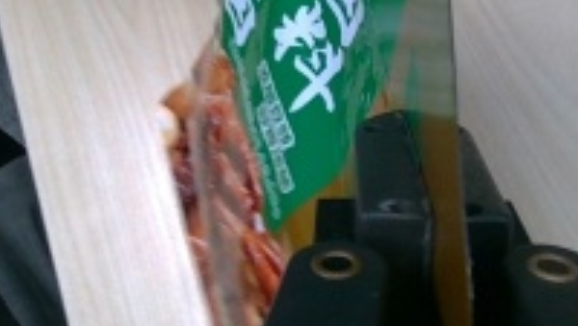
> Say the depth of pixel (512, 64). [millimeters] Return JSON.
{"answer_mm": 258}
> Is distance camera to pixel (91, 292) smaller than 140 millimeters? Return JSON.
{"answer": false}
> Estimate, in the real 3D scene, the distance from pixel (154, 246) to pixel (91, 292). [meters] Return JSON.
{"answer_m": 0.033}
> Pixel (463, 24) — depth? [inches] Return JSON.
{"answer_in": 10.6}
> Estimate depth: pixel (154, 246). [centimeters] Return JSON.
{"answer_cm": 28.1}
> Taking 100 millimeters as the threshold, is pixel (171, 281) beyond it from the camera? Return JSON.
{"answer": true}
